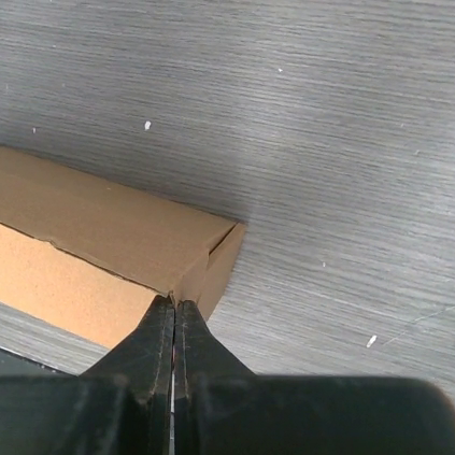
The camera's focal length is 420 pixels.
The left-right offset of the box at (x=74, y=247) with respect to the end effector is 35 mm left.
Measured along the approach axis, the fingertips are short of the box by 16 mm.
